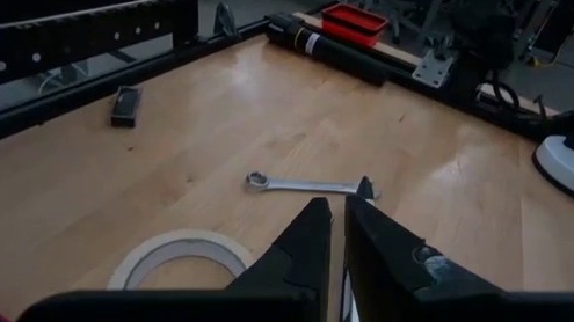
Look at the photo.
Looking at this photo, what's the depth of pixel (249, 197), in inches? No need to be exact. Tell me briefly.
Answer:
About 14 inches.
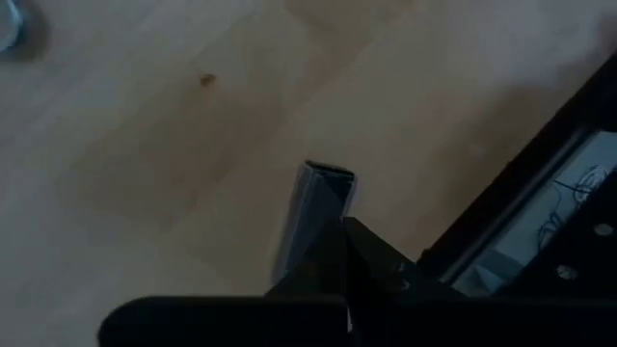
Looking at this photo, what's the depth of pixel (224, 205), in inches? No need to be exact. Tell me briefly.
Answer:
About 6 inches.
